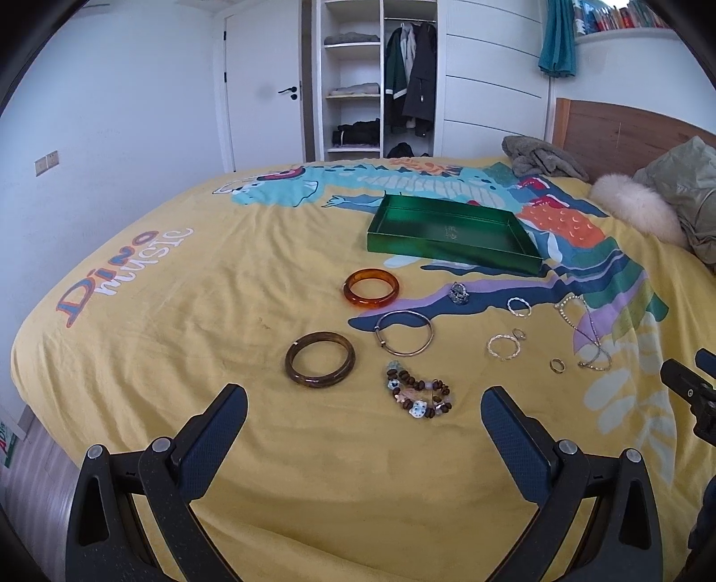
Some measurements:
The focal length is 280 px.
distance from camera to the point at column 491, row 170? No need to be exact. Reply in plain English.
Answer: The distance between the lens and the point at column 491, row 170 is 98 centimeters.
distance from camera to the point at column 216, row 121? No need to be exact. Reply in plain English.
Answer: The distance between the lens and the point at column 216, row 121 is 184 centimeters.
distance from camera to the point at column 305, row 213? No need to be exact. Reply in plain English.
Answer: The distance between the lens and the point at column 305, row 213 is 58 centimeters.
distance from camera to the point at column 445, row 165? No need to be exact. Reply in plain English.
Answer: The distance between the lens and the point at column 445, row 165 is 105 centimeters.
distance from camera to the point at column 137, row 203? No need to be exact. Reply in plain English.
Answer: The distance between the lens and the point at column 137, row 203 is 129 centimeters.
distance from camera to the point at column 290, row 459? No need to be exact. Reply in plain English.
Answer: The distance between the lens and the point at column 290, row 459 is 20 centimeters.
